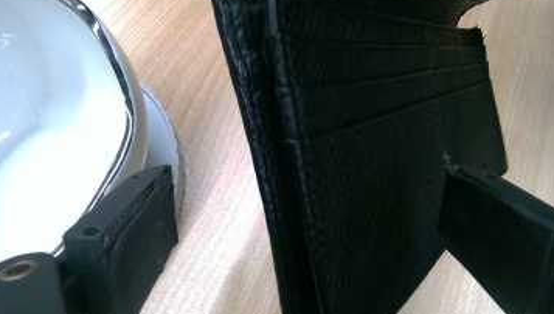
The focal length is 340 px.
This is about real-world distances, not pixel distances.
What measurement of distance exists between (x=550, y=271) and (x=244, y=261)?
141mm

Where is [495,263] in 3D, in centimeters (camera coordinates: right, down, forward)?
(5.0, 2.5, 7.7)

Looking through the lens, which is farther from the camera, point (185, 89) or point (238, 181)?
point (185, 89)

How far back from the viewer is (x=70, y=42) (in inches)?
6.16

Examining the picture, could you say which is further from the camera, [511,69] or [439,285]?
[511,69]

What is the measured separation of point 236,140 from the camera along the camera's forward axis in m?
0.211

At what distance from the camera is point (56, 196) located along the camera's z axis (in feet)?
0.574

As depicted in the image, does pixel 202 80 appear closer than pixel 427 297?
No

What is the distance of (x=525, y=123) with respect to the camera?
22.6 cm

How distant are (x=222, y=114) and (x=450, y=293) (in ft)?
0.548

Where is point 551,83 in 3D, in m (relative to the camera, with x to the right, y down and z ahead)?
(0.194, -0.052, 0.241)

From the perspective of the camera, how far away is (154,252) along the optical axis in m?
0.082

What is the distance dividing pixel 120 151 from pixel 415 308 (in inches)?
6.38

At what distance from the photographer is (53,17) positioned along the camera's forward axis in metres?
0.144

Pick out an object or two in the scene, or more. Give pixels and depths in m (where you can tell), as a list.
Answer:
- wallet [377,170]
- bowl [13,132]: 0.180 m

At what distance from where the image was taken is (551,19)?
0.266 meters

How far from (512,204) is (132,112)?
0.128 metres

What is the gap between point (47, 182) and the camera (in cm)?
17.7
